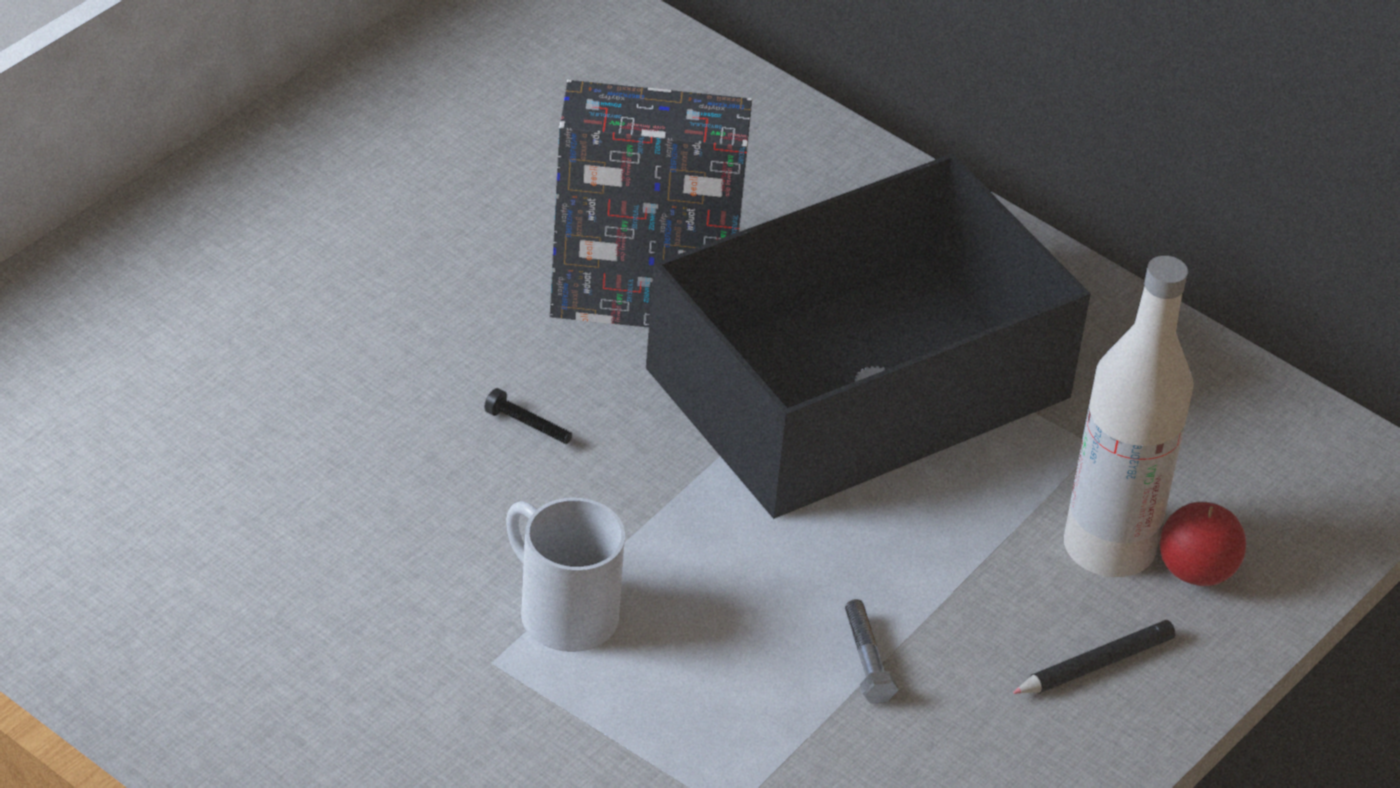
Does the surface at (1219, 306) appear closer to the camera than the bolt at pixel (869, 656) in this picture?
no
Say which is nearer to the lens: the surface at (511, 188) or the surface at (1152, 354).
surface at (1152, 354)
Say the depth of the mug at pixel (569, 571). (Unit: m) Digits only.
2.78
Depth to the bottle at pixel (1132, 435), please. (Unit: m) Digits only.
2.83
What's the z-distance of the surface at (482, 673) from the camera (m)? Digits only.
2.82
